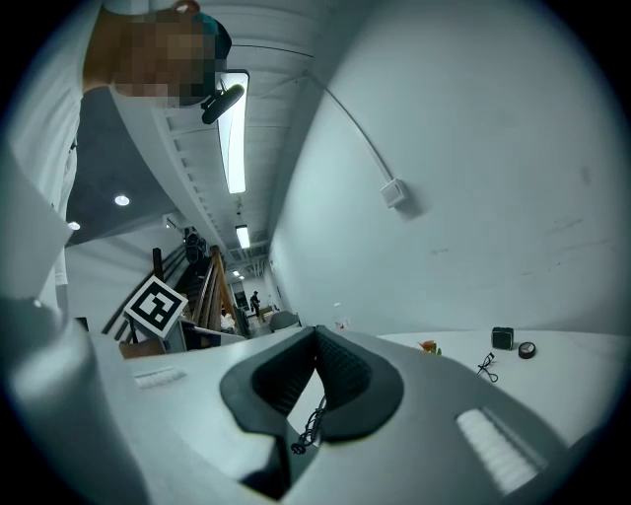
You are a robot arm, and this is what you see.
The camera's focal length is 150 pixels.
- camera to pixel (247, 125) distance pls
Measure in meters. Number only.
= 1.096
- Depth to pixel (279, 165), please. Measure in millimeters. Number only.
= 1779
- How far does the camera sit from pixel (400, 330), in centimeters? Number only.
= 65.4
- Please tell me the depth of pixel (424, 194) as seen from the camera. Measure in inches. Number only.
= 17.4
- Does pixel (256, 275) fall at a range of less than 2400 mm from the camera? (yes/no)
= no
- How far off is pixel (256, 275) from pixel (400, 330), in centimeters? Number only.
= 463.9
